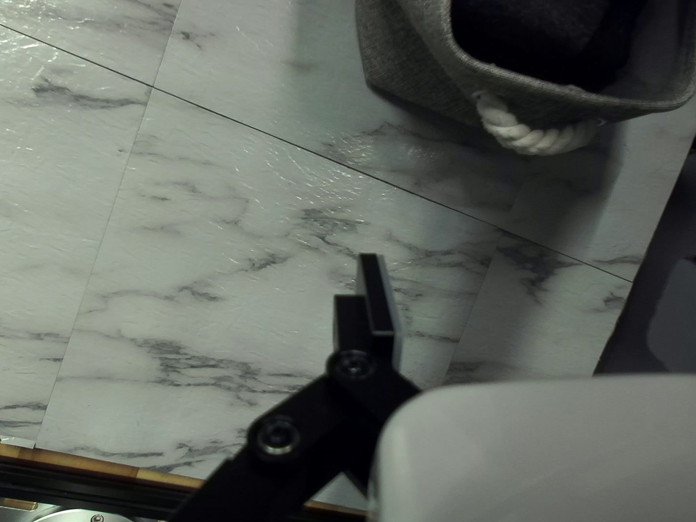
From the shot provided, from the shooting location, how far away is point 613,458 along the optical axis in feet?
0.228

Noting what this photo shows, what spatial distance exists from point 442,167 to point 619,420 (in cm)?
37.0

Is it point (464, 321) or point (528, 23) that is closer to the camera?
point (528, 23)

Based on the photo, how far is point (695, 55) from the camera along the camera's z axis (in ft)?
1.128

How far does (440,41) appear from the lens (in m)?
0.292

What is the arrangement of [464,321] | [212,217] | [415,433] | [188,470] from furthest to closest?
[464,321] > [188,470] > [212,217] > [415,433]

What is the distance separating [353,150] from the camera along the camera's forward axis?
0.402 m

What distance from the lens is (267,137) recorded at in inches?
14.90

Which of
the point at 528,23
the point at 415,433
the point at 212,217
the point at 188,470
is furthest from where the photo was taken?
the point at 188,470

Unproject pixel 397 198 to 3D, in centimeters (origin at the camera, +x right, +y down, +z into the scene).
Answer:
(3.9, -5.1, 42.1)

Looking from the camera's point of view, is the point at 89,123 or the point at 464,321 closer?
the point at 89,123

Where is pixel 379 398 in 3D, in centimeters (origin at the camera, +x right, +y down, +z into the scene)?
(0.6, 2.6, 9.7)

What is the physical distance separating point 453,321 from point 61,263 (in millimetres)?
321

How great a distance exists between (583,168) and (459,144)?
0.128 metres

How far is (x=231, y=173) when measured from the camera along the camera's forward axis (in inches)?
14.74

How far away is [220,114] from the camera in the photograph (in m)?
0.364

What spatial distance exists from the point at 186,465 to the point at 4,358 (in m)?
0.159

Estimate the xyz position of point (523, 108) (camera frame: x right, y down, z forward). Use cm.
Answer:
(11.0, -9.6, 33.0)

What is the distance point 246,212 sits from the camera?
38.3 centimetres

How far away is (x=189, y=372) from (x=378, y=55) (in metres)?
0.280

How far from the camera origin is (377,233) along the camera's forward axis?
16.58 inches

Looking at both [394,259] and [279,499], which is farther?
[394,259]

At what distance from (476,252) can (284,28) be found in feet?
0.793
